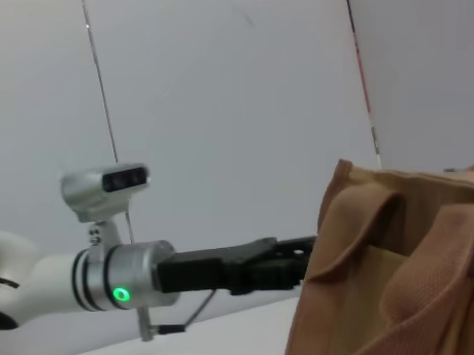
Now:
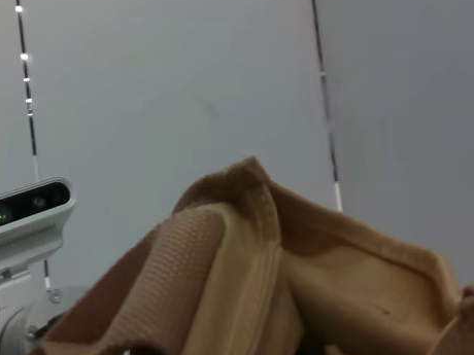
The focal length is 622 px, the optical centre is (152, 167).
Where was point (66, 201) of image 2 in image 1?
moved
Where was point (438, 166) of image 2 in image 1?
[456, 50]
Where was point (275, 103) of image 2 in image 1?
[304, 12]
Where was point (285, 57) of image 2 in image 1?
out of view
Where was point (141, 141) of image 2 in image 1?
[188, 55]
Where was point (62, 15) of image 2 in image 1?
out of view
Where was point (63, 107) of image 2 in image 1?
[118, 29]
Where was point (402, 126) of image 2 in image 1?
[421, 19]
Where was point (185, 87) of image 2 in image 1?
[224, 3]
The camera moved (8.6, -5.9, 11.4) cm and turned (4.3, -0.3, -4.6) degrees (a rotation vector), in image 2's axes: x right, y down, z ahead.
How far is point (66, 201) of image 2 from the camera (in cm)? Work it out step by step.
Same point in image 1: it moved, so can't triangulate
Depth by eye: about 27.9 cm
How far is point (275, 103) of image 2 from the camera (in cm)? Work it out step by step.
Same point in image 1: (304, 12)
Lens distortion: small
With the camera's turn undone = (304, 12) rotated by (-4.3, 0.3, 4.6) degrees = (315, 73)
Shift in x = 315 - 275 = 40 px
Pixels from centre = 315 - 152 = 163 px
Depth = (focal length * move right - pixels from centre * move ahead) / shift = (622 * 8.6 - 163 * 11.4) / 40 = (5349.2 - 1858.2) / 40 = 3491 / 40 = 87.3 cm
